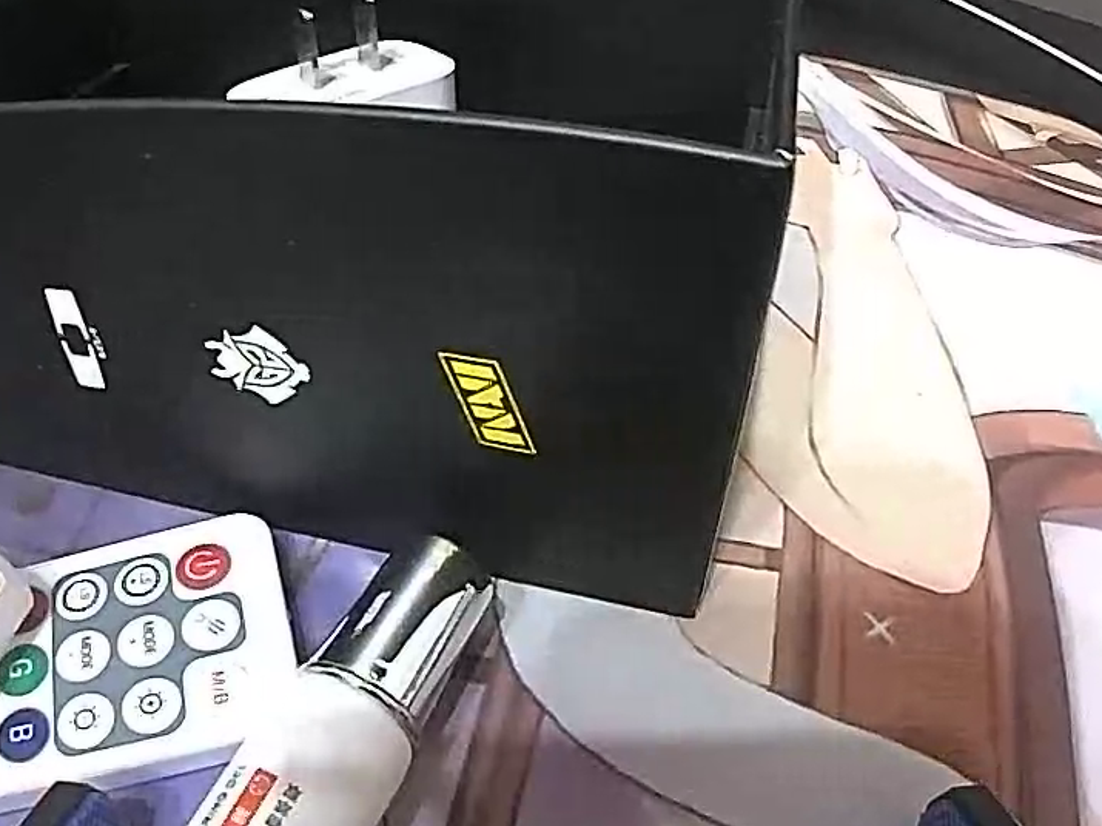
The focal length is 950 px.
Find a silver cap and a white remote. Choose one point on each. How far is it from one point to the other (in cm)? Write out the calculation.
Silver cap: at (426, 604), depth ≈ 12.0 cm
White remote: at (153, 646), depth ≈ 12.5 cm
Offset in the image plane ≈ 4.0 cm
Depth offset = 12.5 − 12.0 = 0.5 cm
Straight-line distance = √(offset in the image plane² + depth offset²) = √(4.0² + 0.5²) = 4.0 cm
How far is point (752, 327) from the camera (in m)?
0.098
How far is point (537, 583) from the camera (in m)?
0.140
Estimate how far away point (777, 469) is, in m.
0.157
